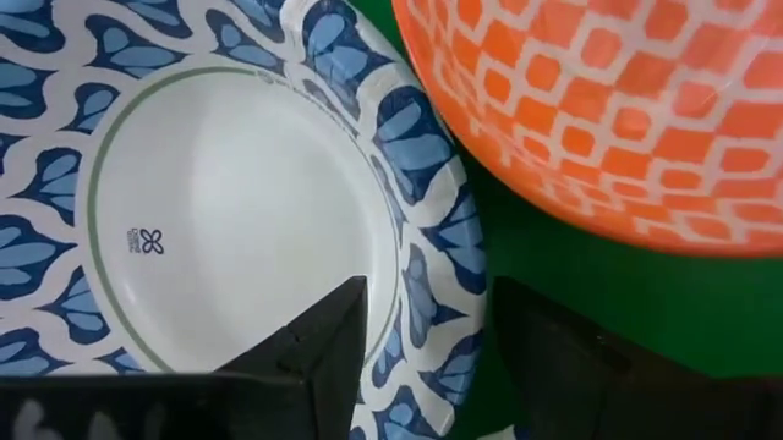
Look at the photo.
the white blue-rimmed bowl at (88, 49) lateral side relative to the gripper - left
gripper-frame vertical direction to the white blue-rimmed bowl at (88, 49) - up
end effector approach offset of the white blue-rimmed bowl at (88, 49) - 3.8cm
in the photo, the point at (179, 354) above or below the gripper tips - below
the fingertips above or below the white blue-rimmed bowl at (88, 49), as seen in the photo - below
